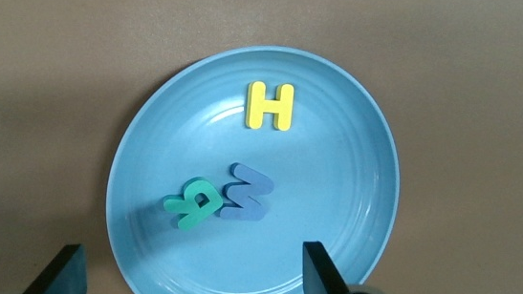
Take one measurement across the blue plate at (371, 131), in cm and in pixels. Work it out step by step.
True size ≈ 19.6 cm
Opposite edges: (106, 193), (399, 193)
Size in pixels = 399 − 106 = 293 px
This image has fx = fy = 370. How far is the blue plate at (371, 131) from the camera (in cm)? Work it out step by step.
Depth = focal length × true size ÷ size in pixels = 370 × 19.6 ÷ 293 = 24.8 cm
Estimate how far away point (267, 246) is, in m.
0.262
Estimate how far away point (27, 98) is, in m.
0.224
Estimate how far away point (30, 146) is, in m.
0.226
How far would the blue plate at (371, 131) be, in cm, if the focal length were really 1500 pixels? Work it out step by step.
Depth = focal length × true size ÷ size in pixels = 1500 × 19.6 ÷ 293 = 100.3 cm
